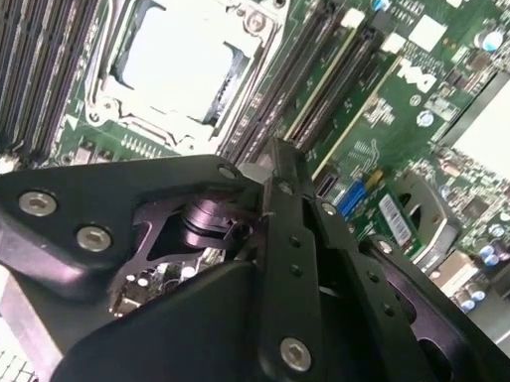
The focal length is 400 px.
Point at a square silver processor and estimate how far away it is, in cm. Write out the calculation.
Location: (179, 63)
Edge pixels: (103, 29), (258, 79)
Span in the image = sqrt((258 - 103)^2 + (79 - 29)^2) = 163 px
Actual span: about 7.6 cm
Depth = focal length * actual span / span in the image = 400 * 7.6 / 163 = 18.7 cm
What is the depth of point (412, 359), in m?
0.075
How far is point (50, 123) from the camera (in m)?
0.206
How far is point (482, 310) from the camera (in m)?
0.253
